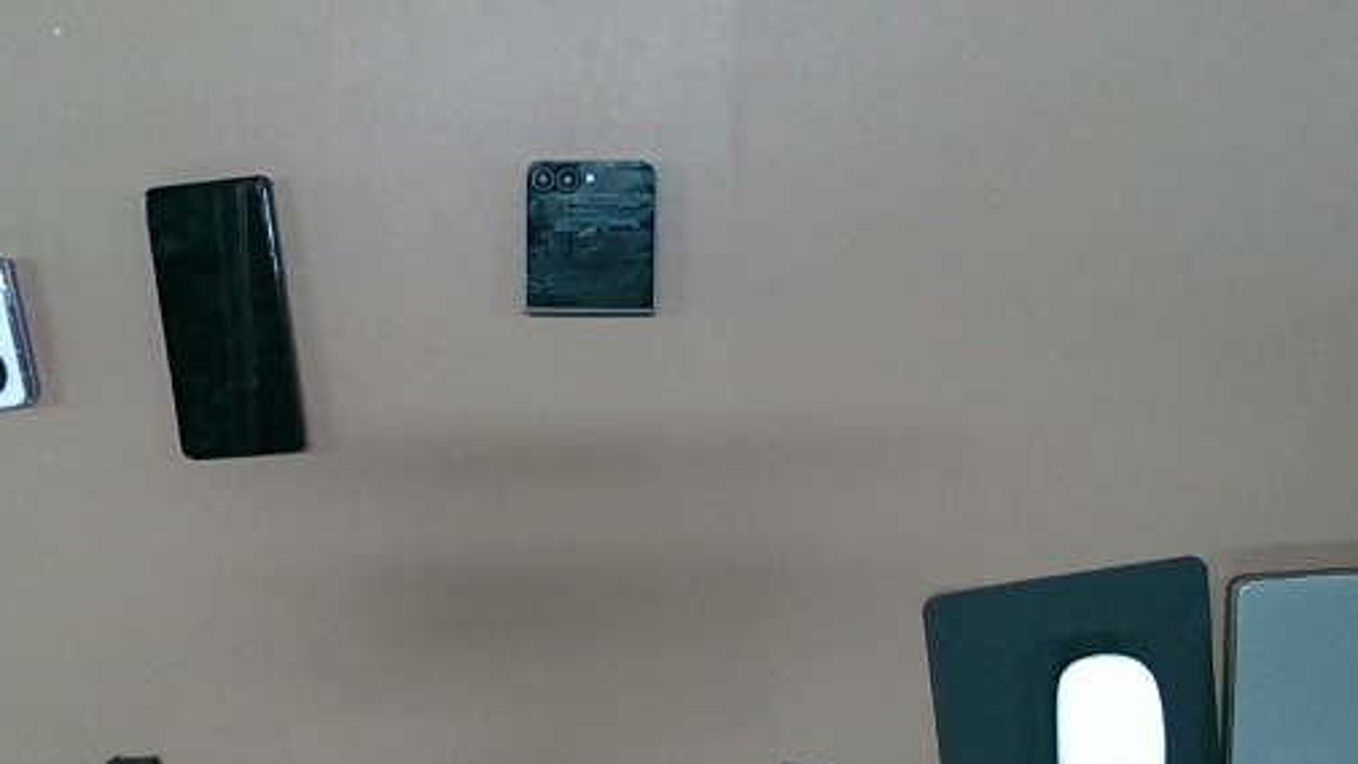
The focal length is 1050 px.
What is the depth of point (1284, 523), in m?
0.585
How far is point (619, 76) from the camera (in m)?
0.558
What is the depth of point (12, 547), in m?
0.628
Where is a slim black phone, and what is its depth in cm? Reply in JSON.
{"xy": [213, 227], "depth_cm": 57.6}
